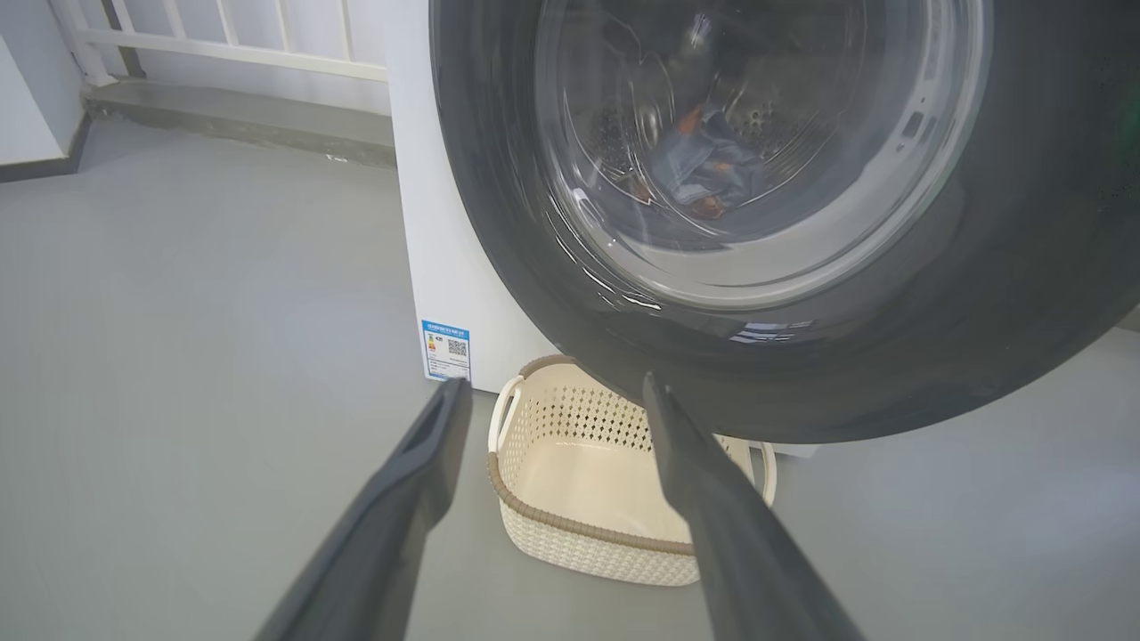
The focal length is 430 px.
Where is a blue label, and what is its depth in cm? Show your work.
Location: (445, 350)
Opposite edges: (423, 350), (470, 349)
Size in pixels = √((470 − 423)² + (350 − 349)²) = 47 px
Real size ≈ 6.7 cm
Distance = focal length × real size / size in pixels = 430 × 6.7 / 47 = 61.3 cm
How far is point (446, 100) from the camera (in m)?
0.360
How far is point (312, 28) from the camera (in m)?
1.030
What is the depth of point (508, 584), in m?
0.445
